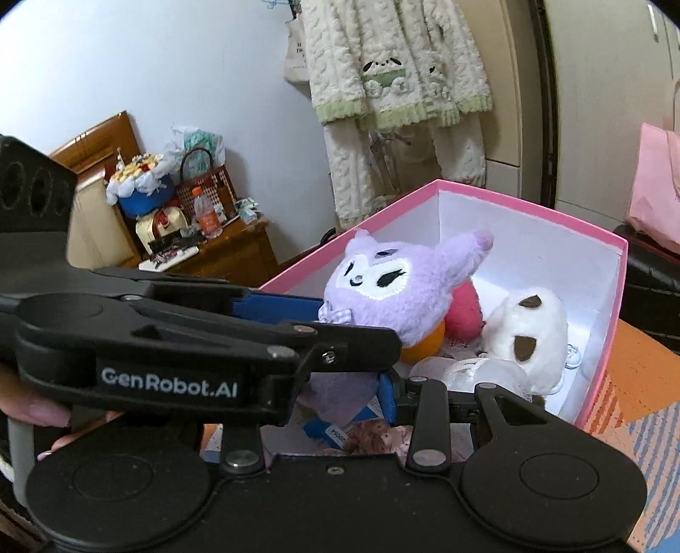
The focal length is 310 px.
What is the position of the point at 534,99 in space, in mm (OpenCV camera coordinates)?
(678, -667, 761)

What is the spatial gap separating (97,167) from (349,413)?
1.27 m

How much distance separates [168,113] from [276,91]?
466mm

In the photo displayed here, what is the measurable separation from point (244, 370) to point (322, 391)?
0.06 metres

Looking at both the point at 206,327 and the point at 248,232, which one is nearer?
the point at 206,327

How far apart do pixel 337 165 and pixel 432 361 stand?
2.468 feet

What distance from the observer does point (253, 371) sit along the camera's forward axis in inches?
3.12

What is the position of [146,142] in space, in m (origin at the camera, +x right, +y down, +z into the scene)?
(-0.738, -0.602, 0.976)

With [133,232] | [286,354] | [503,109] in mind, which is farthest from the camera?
[133,232]

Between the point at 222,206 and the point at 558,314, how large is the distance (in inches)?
41.02

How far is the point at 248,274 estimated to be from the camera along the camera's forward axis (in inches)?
41.92

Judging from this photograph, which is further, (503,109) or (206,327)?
(503,109)

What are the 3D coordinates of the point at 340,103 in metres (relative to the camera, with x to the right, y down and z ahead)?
(0.013, -0.461, 0.660)

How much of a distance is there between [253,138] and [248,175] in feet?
0.55

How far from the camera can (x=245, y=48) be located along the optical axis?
972 mm

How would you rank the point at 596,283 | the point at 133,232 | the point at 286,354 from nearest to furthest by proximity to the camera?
the point at 286,354 < the point at 596,283 < the point at 133,232

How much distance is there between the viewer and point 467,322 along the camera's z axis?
0.25 metres

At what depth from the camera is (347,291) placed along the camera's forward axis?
15.9 cm

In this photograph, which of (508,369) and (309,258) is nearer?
(508,369)

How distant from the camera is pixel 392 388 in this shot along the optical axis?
111 millimetres

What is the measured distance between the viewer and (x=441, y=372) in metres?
0.20

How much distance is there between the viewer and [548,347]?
7.33 inches

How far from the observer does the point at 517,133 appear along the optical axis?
32.65 inches
